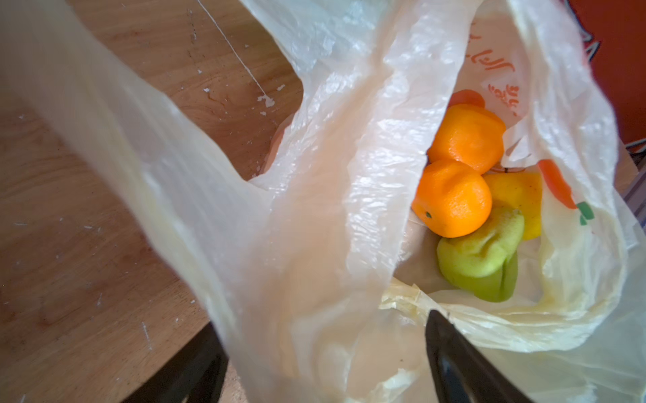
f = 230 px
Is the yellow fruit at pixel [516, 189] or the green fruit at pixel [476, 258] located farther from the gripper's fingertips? The yellow fruit
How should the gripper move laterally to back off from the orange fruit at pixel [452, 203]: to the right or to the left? Left
